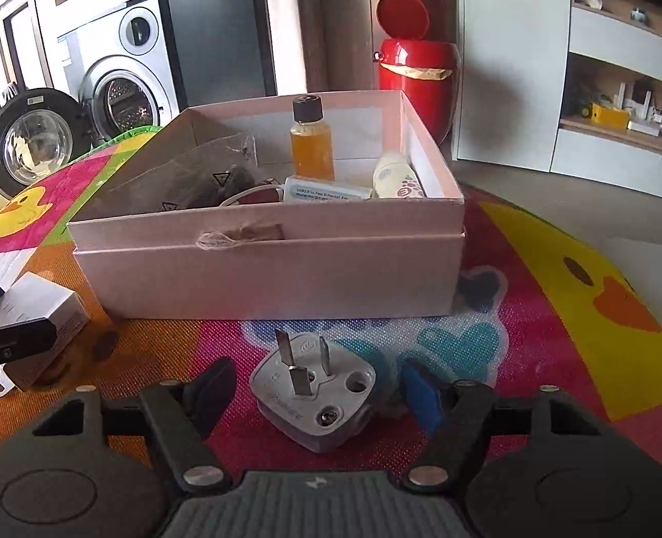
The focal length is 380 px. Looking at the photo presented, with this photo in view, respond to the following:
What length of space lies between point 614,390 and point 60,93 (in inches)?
70.48

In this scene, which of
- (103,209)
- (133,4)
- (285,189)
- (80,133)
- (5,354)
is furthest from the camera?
(80,133)

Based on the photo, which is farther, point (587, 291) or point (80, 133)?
point (80, 133)

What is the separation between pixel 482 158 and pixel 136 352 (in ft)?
5.34

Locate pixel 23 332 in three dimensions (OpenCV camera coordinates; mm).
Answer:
(-156, 32, 145)

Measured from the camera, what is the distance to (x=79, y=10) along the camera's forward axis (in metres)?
1.01

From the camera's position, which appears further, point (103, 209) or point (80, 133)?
point (80, 133)

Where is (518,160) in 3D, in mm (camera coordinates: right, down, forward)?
(819, -471, 1469)

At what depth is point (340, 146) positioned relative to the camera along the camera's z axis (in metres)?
0.33

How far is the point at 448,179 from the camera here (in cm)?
17.0

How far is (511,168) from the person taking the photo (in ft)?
4.93

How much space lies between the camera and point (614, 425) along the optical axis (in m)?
0.13

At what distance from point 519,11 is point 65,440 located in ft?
5.34

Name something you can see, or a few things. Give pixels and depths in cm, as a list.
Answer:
- amber bottle [312,144]: 25.8 cm
- white plug adapter [314,397]: 12.2 cm
- open pink box [261,266]: 17.2 cm

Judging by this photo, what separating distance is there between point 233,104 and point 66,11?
5.071 ft

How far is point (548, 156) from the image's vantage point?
141.2 cm

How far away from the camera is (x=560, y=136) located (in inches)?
52.66

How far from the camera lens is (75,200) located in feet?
1.14
